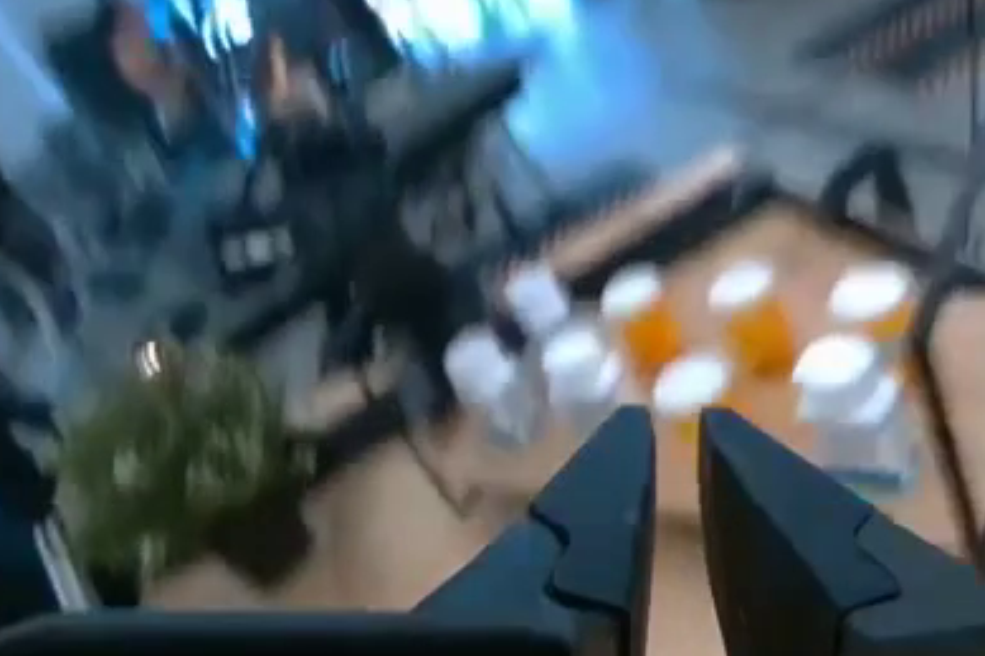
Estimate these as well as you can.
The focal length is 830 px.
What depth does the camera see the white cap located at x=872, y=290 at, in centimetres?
The white cap located at x=872, y=290 appears at a camera distance of 48.0cm.
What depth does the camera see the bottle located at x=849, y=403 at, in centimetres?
The bottle located at x=849, y=403 appears at a camera distance of 41.1cm.
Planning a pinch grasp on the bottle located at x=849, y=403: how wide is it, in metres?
The bottle located at x=849, y=403 is roughly 0.050m across.
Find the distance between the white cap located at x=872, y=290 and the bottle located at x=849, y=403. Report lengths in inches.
The actual distance between the white cap located at x=872, y=290 and the bottle located at x=849, y=403 is close to 3.8in.
